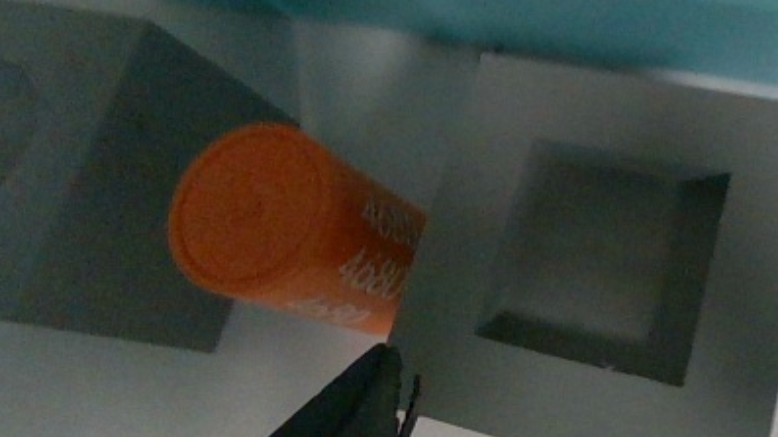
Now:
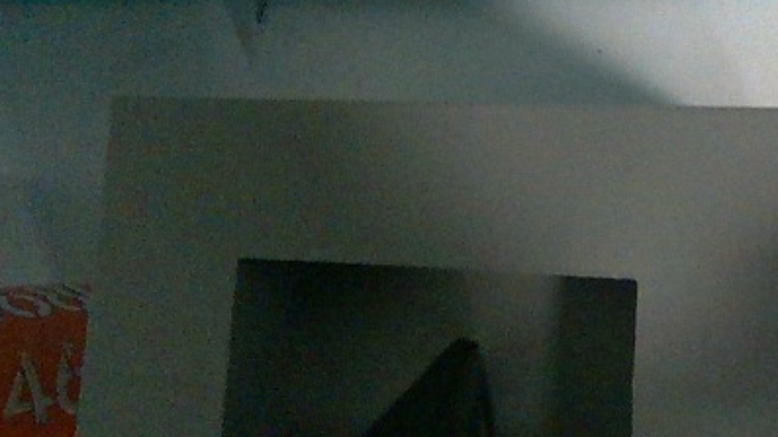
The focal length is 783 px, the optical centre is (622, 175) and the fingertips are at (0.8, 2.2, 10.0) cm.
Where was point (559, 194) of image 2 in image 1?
[702, 130]
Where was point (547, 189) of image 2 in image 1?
[696, 126]
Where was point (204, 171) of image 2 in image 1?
[522, 97]
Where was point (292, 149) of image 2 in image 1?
[566, 94]
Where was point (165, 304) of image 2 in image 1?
[496, 154]
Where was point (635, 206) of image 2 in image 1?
[738, 140]
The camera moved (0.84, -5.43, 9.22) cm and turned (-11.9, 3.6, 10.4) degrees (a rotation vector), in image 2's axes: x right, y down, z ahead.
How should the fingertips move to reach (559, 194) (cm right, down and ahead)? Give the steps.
In image 1: (702, 130)
Lens distortion: small
Corrected for the turn = (702, 130) rotated by (11.9, -3.6, -10.4) degrees = (630, -46)
Parallax in y = -46 - 194 = -240 px
Pixels from centre = -46 - 175 = -221 px
Depth = (focal length · move down - pixels from centre · move ahead) / parallax = (783 · (-5.43) - (-221) · 9.22) / (-240) = (-4251.69 - (-2037.62)) / (-240) = -2214.07 / (-240) = 9.2 cm
Right of the camera = (x - centre x) · depth / focal length = (559 - 622) · 9.2 / 783 = -0.7 cm
Down from the camera = (y - centre y) · depth / focal length = (194 - 175) · 9.2 / 783 = 0.2 cm
Offset = (right, down, depth) - fingertips = (-0.7, 0.2, 9.2) - (0.8, 2.2, 10.0) = (-1.5, -2.0, -0.8) cm
Between the fingers? no
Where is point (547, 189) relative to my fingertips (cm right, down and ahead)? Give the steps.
In image 1: (696, 126)
Lens distortion: small
Corrected for the turn = (696, 126) rotated by (11.9, -3.6, -10.4) degrees = (623, -49)
Parallax in y = -49 - 189 = -238 px
Pixels from centre = -49 - 175 = -224 px
Depth = (focal length · move down - pixels from centre · move ahead) / parallax = (783 · (-5.43) - (-224) · 9.22) / (-238) = (-4251.69 - (-2065.28)) / (-238) = -2186.41 / (-238) = 9.2 cm
Right of the camera = (x - centre x) · depth / focal length = (547 - 622) · 9.2 / 783 = -0.9 cm
Down from the camera = (y - centre y) · depth / focal length = (189 - 175) · 9.2 / 783 = 0.2 cm
Offset = (right, down, depth) - fingertips = (-0.9, 0.2, 9.2) - (0.8, 2.2, 10.0) = (-1.7, -2.0, -0.8) cm
Between the fingers? no
